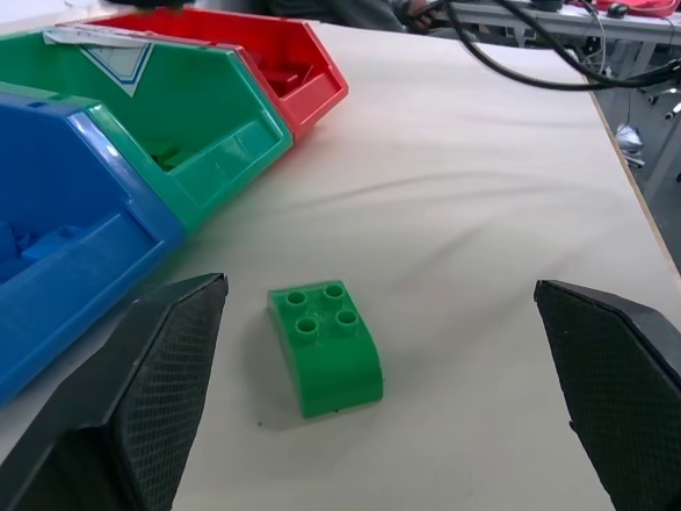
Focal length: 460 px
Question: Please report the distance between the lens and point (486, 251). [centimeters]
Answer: 23.5

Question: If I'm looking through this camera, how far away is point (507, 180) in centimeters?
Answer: 30.0

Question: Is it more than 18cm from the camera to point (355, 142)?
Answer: Yes.

